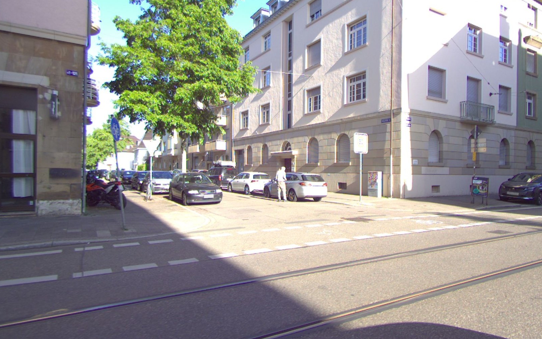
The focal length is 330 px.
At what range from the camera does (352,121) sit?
68.3ft

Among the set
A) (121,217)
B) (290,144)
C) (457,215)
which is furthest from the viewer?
(290,144)

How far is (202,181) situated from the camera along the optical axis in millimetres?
15180

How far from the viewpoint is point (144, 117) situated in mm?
16489

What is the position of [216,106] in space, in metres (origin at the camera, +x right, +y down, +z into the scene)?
(-6.81, -7.49, 41.00)

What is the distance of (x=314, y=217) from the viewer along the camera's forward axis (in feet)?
33.6

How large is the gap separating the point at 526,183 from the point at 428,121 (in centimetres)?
581

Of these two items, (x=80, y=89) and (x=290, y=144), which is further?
(x=290, y=144)

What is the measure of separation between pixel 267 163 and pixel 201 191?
52.0ft

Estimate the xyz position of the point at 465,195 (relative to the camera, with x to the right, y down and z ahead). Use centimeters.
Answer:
(1068, 137, 1825)

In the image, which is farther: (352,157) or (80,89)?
(352,157)

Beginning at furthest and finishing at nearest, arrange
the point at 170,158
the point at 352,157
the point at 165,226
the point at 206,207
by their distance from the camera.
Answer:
1. the point at 170,158
2. the point at 352,157
3. the point at 206,207
4. the point at 165,226

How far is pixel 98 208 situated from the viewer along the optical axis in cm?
1142

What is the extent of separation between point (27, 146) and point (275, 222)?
7.78 metres

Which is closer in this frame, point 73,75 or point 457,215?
point 73,75

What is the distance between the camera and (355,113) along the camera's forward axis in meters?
20.5

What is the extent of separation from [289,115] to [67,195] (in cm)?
1950

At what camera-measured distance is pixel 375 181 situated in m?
18.8

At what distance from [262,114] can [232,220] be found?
2267cm

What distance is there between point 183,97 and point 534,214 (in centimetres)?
1468

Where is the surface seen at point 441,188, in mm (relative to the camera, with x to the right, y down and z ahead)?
(10216, 1088, 19882)

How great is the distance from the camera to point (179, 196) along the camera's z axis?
15252 millimetres

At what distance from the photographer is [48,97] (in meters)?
9.17
